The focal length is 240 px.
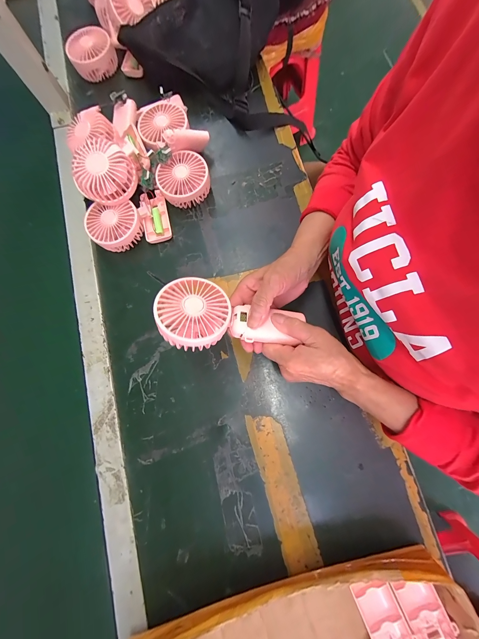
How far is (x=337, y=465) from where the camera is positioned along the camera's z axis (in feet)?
1.140

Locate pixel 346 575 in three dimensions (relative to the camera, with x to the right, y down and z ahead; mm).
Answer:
(123, 294, 281)

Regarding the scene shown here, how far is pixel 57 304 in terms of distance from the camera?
0.618 m

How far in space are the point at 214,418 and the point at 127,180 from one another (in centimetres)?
39.1

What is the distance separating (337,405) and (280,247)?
0.267 metres

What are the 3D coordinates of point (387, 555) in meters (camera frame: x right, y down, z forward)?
(0.185, 0.296, 0.306)

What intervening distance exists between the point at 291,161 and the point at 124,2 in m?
0.412

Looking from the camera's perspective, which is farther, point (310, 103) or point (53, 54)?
point (310, 103)

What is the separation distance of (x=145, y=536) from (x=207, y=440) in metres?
0.151

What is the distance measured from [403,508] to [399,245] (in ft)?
1.140

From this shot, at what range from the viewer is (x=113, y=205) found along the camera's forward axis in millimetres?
396

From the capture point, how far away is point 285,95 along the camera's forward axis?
4.106 ft

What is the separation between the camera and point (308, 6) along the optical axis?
780mm

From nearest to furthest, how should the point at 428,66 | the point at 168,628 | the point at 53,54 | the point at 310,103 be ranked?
the point at 428,66 → the point at 168,628 → the point at 53,54 → the point at 310,103

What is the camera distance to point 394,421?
27.4 cm

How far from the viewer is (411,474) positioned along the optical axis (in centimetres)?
33.2

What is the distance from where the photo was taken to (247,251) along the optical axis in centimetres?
42.3

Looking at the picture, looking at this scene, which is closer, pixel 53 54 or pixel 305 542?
pixel 305 542

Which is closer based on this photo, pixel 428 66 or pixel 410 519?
pixel 428 66

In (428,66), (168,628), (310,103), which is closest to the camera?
(428,66)

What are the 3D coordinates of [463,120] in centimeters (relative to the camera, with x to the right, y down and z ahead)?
(15.1, -13.3, 16.4)

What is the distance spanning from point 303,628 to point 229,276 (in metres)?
0.483

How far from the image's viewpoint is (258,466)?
0.353m
